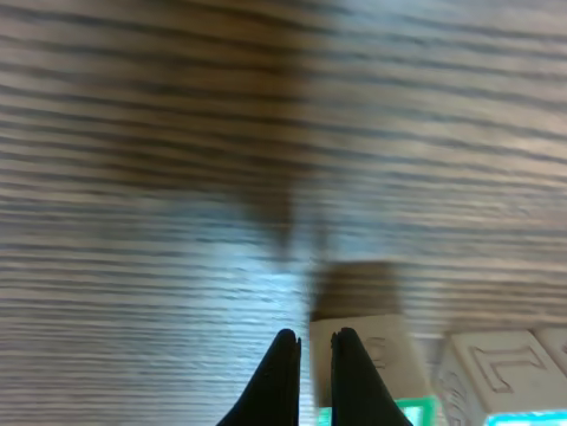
pixel <547, 249> camera range: 108 mm
sensor-to-pixel <34, 336> distance: 121 mm
camera proximity pixel <122, 198> vs pixel <141, 331>: pixel <122, 198>
depth at pixel <23, 162>: 96 mm
